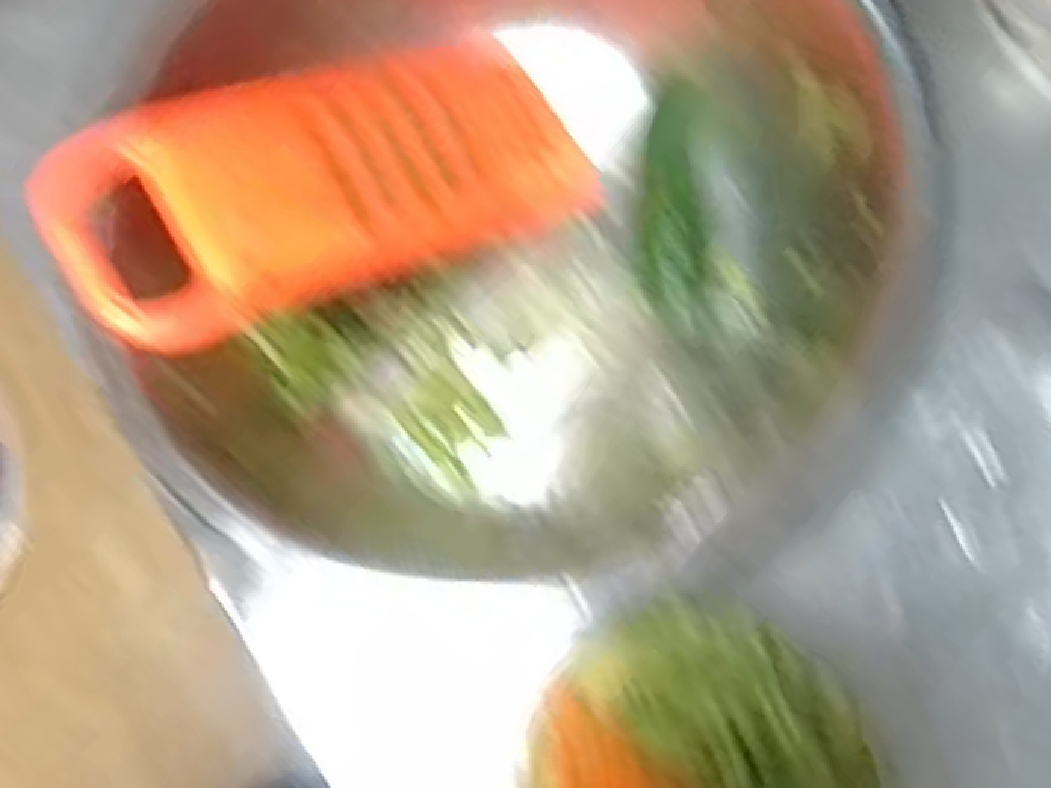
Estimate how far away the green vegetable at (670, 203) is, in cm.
56.1
